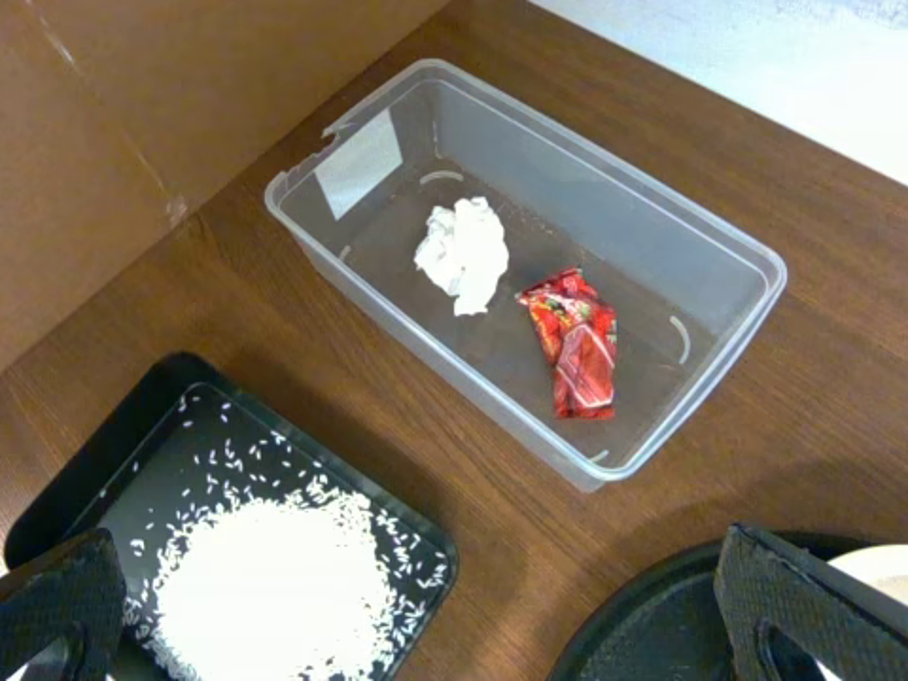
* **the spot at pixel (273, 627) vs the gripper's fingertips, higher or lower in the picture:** lower
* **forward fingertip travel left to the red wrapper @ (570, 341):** 32.2 cm
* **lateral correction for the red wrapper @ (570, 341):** right
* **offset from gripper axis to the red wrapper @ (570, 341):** right 10.1 cm / down 11.9 cm
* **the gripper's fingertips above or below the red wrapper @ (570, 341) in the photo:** below
